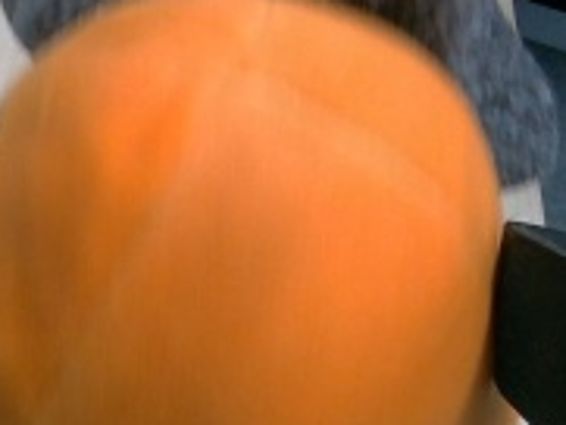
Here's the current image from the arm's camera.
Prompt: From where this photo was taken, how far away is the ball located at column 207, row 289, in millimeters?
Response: About 77mm.

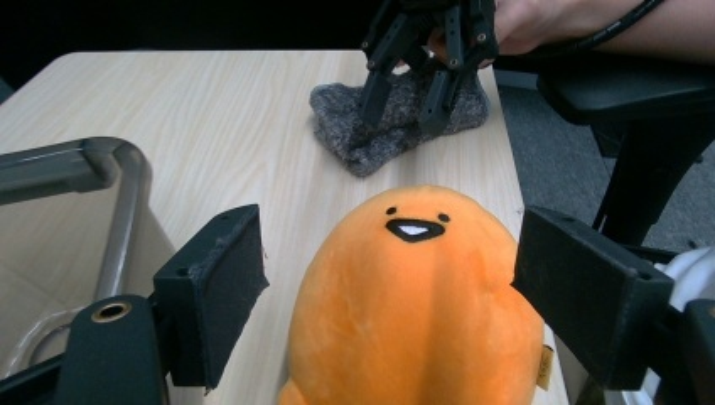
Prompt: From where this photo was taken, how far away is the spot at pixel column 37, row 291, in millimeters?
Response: About 254mm.

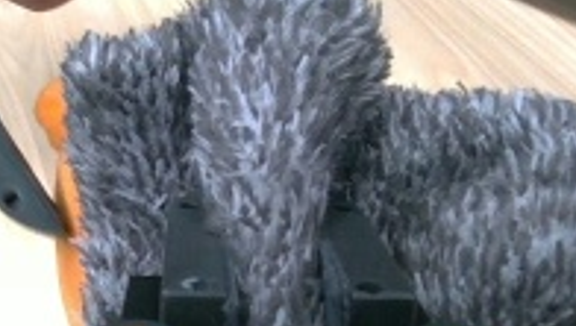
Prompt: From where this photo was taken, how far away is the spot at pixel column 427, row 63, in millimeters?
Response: About 322mm.

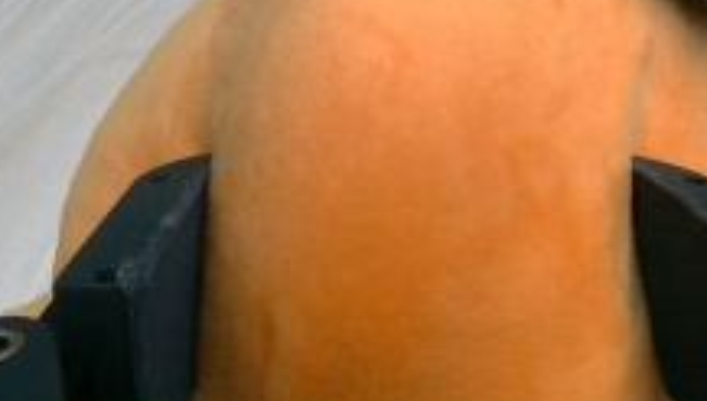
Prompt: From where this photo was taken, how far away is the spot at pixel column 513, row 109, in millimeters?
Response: About 85mm.

